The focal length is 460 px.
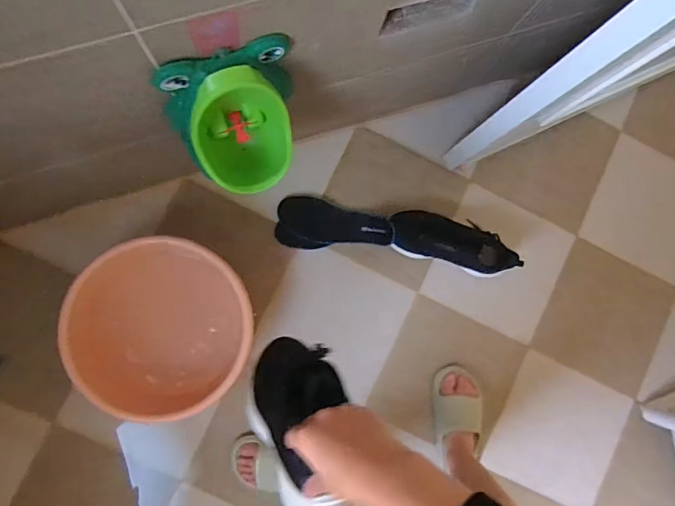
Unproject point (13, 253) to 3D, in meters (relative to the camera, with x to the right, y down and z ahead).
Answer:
(-0.776, 0.002, 1.101)

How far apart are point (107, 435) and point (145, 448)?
0.859m

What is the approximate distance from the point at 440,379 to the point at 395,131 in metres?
0.574

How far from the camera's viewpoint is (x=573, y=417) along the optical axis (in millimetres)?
1064

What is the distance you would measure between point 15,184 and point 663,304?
63.11 inches

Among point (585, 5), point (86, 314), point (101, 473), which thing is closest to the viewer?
point (585, 5)

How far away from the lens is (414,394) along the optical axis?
1.095m

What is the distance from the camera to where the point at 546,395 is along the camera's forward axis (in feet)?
3.504

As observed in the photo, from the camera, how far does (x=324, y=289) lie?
1107 mm

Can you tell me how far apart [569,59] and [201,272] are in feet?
2.504

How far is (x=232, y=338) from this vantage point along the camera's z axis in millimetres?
1006

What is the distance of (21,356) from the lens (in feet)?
3.629

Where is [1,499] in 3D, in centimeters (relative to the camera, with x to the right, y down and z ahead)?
(-76.0, 55.8, 103.4)

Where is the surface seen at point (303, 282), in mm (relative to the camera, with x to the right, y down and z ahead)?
(-81, 69, 1086)

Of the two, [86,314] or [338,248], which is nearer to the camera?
[86,314]

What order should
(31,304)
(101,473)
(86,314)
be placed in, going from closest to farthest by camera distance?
(86,314), (101,473), (31,304)

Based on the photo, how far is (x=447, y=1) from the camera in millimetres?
705

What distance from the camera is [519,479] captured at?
3.467 ft

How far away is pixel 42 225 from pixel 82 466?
0.598 m

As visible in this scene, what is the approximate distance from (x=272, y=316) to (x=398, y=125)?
1.737 feet

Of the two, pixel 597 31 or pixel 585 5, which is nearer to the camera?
pixel 597 31

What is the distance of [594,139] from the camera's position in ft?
3.738

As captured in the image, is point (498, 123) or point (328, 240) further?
point (328, 240)
